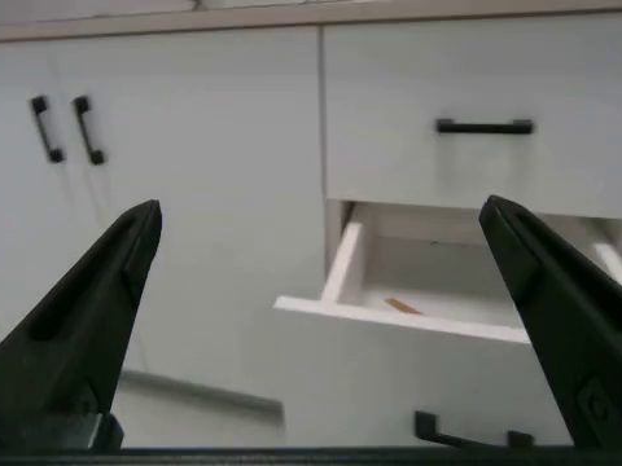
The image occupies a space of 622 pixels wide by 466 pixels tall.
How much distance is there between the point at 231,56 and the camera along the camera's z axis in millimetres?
519

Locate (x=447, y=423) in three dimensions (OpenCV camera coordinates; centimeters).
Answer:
(12.6, 17.8, 39.4)

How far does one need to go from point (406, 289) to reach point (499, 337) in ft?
0.968

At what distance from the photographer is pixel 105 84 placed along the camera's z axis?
1.898 ft

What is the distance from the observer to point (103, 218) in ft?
2.272

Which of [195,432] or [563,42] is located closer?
[563,42]

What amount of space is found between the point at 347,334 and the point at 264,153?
0.295 m

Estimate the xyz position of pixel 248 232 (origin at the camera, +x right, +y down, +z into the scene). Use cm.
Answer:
(-9.6, 0.0, 63.4)

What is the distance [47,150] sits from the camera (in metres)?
0.639

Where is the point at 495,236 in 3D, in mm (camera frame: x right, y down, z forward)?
(53, 1, 123)

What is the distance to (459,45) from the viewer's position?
461mm

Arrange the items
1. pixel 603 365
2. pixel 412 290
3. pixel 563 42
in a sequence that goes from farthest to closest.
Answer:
pixel 412 290, pixel 563 42, pixel 603 365

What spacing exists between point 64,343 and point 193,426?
90.2 centimetres

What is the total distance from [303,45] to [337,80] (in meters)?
0.056

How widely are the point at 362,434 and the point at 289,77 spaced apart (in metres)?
0.412

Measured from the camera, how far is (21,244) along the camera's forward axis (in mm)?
772

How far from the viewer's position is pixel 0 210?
74.5 centimetres

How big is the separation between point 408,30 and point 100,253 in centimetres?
45.4

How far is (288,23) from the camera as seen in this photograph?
0.482 metres

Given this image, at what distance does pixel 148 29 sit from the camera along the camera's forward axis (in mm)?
520

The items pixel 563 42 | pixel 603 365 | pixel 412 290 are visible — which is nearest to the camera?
pixel 603 365

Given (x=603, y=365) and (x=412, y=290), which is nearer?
(x=603, y=365)
